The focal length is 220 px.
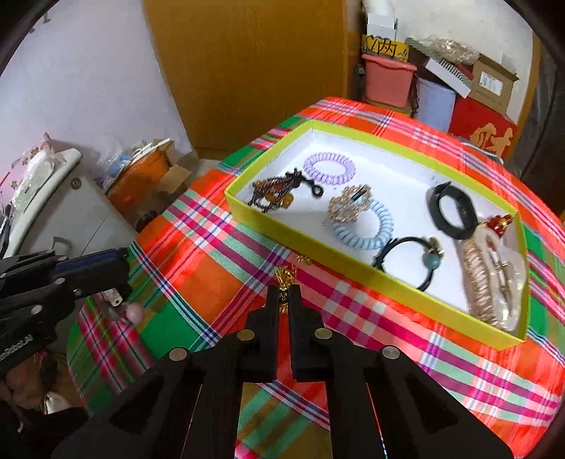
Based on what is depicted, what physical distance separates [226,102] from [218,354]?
918mm

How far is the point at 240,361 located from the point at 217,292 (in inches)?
3.85

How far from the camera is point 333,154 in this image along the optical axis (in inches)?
8.94

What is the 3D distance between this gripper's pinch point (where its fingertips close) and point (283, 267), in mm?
37

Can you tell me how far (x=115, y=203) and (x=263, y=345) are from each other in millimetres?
724

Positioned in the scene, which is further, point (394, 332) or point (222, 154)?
point (222, 154)

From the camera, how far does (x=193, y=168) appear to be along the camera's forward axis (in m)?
1.10

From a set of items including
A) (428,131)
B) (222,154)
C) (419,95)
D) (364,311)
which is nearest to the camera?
(364,311)

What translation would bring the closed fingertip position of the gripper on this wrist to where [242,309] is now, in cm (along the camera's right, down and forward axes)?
(-2.9, 1.6, 2.0)

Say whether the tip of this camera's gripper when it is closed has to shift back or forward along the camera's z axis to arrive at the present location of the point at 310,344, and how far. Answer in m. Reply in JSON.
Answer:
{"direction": "back", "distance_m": 0.054}

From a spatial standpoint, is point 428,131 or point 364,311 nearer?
point 364,311

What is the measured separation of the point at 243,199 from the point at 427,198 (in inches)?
7.26

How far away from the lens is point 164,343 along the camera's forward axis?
136 millimetres

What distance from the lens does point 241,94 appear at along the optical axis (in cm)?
68.9

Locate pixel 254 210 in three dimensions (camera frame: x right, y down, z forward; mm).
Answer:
(-20, -19, 157)

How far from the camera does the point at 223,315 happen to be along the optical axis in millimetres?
147

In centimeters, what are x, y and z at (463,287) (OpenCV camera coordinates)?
(15.2, 4.2, 13.1)

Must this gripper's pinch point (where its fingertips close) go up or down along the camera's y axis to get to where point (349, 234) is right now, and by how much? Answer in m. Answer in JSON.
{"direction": "up", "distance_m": 0.039}

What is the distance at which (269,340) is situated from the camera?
0.08 metres

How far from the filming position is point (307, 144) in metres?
0.24

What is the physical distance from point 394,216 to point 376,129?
172 mm

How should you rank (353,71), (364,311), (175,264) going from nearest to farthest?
(364,311) < (175,264) < (353,71)

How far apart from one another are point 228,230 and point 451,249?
0.672 ft

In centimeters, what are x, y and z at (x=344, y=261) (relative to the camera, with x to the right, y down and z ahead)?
(4.1, 1.6, 13.6)

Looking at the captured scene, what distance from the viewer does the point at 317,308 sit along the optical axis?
0.473 ft

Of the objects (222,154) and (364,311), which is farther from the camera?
(222,154)

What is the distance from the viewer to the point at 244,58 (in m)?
0.55
